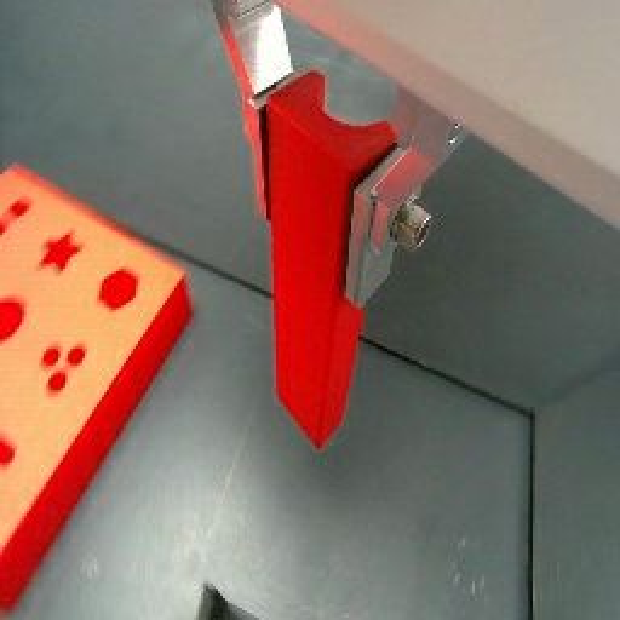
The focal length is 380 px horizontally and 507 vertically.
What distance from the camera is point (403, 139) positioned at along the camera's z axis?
0.11 metres

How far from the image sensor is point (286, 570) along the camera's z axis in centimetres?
29.4

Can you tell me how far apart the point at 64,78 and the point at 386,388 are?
43.0 cm

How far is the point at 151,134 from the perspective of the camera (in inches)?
15.84

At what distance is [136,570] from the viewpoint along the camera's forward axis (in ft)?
0.94

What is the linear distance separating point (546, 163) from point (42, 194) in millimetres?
451

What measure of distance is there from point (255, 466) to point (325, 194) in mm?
245

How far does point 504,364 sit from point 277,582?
0.25m

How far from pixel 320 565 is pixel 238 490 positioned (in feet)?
0.27

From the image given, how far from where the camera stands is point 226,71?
37.3 centimetres

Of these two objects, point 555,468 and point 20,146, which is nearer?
point 555,468

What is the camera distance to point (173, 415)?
343mm

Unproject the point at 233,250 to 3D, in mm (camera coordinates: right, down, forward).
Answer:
(-73, -47, 400)

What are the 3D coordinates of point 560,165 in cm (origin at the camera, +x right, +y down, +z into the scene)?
(4.2, -1.8, 6.2)

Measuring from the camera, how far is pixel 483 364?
1.172ft

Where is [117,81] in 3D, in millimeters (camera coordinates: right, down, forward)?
(-199, -185, 402)

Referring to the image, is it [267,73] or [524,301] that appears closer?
[267,73]

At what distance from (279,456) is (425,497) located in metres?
0.13

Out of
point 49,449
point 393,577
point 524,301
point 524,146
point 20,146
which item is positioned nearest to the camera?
point 524,146

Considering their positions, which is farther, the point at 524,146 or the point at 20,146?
the point at 20,146

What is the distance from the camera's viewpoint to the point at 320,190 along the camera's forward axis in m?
0.13

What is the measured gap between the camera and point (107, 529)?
299 mm

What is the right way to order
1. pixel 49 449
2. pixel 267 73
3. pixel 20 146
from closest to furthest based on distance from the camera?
pixel 267 73 < pixel 49 449 < pixel 20 146
